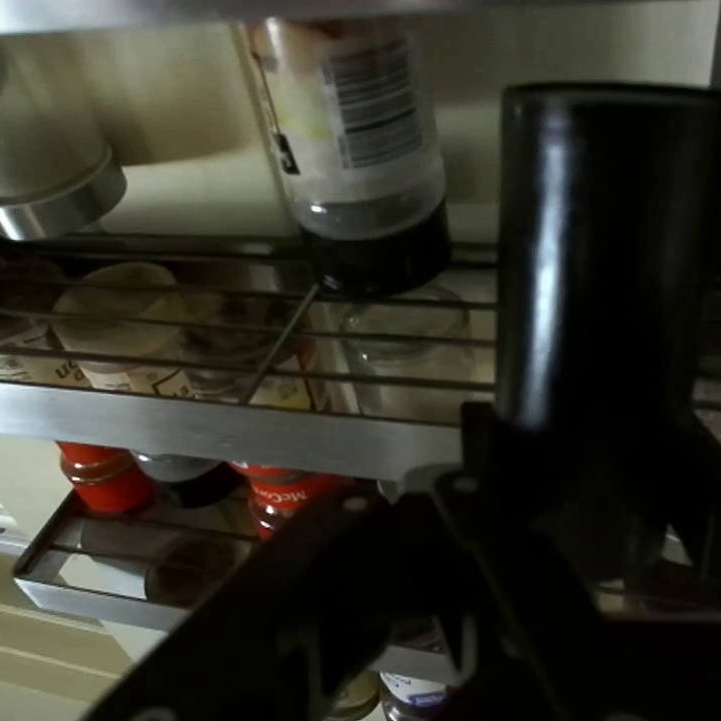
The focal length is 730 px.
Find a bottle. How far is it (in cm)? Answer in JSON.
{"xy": [334, 68], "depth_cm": 16.8}
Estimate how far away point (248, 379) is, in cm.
22.3
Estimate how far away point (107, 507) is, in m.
0.34
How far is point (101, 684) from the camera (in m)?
0.68
